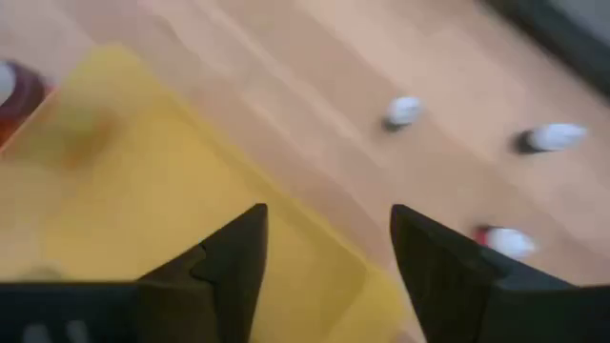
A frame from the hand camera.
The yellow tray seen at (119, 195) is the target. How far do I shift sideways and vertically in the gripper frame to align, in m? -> Left by 0.162 meters and down by 0.051 meters
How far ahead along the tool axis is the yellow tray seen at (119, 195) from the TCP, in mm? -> 132 millimeters
